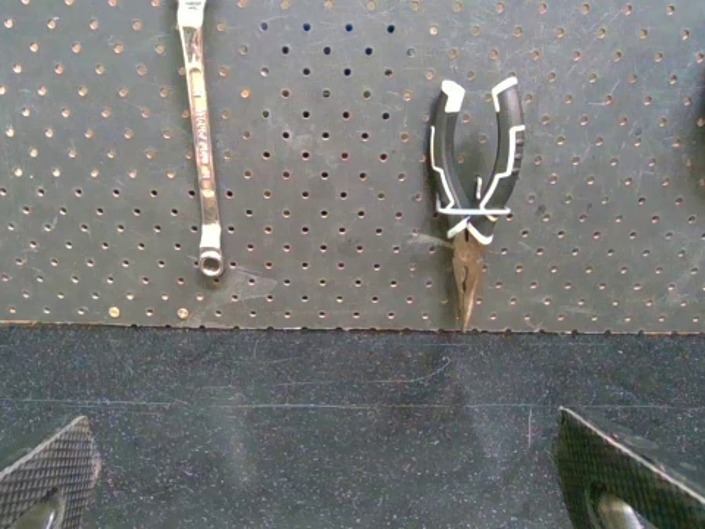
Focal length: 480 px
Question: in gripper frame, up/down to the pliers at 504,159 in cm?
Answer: up 0.5 cm

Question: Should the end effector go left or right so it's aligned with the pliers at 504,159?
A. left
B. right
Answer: B

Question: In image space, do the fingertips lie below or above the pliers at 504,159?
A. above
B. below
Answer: B

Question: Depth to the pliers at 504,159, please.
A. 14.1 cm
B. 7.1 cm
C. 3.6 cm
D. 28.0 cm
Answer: D

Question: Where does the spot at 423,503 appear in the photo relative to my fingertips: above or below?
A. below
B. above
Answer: A

